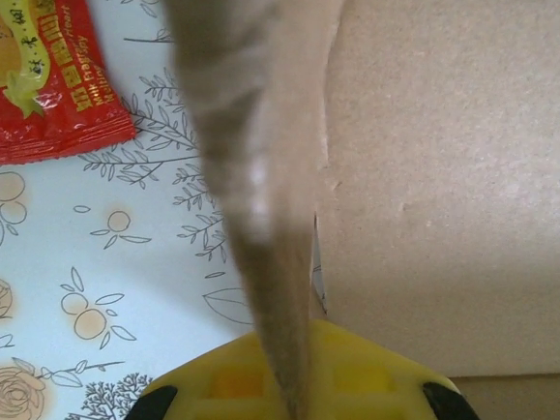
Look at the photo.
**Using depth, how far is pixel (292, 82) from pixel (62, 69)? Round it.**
3 inches

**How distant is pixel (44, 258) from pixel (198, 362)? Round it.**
4 inches

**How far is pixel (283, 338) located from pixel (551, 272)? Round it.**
5 inches

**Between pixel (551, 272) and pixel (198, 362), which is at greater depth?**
pixel (551, 272)

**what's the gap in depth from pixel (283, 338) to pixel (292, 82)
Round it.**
2 inches

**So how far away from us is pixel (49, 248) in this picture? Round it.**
6 inches

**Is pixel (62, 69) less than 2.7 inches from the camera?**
no

